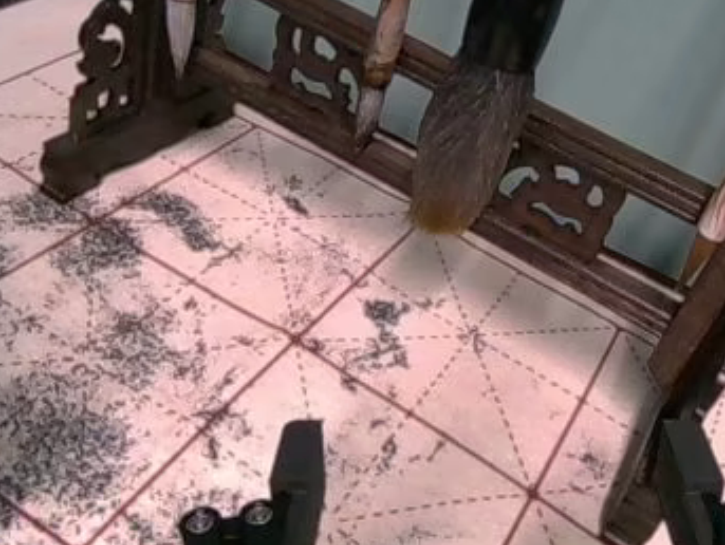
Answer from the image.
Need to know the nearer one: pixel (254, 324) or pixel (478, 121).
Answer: pixel (478, 121)
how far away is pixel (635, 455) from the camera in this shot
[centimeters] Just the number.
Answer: 30.0
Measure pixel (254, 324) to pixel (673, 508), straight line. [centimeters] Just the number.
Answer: 18.8
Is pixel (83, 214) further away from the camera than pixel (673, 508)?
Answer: Yes
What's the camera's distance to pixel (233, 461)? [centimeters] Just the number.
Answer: 27.2
